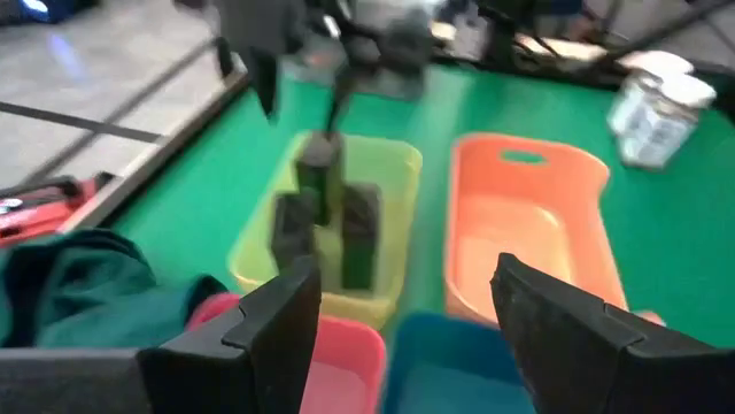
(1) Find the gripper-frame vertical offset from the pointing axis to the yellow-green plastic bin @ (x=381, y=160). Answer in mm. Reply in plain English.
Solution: In the gripper's own frame, the vertical correction needed to align with the yellow-green plastic bin @ (x=381, y=160) is 28 mm down.
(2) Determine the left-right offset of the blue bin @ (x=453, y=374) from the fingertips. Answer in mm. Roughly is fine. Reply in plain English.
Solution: The off-center distance of the blue bin @ (x=453, y=374) from the gripper centerline is 54 mm to the right.
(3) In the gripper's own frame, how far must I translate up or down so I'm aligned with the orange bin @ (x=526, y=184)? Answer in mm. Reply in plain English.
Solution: The gripper's vertical error to the orange bin @ (x=526, y=184), expressed in its own frame, is 53 mm down.
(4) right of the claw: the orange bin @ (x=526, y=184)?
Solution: Yes
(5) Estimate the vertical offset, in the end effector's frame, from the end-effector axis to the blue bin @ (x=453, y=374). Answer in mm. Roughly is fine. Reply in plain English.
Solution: On the wrist cam picture, the blue bin @ (x=453, y=374) is away from where the fingers aim, vertically, by 163 mm down.
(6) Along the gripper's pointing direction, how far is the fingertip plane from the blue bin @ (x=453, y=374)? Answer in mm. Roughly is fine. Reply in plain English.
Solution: The fingertips would draw even with the blue bin @ (x=453, y=374) after a forward move of 133 mm.
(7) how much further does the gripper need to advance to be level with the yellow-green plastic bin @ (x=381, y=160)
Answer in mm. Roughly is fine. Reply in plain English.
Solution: Projected onto the approach axis, the distance from the fingertips to the yellow-green plastic bin @ (x=381, y=160) comes to 293 mm.
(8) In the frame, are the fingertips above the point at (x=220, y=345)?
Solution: Yes.
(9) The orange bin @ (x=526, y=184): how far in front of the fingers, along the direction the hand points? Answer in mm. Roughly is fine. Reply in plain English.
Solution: Measured along the approach axis, the fingertips are short of the orange bin @ (x=526, y=184) by 289 mm.
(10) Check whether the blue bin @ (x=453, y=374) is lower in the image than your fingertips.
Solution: Yes.
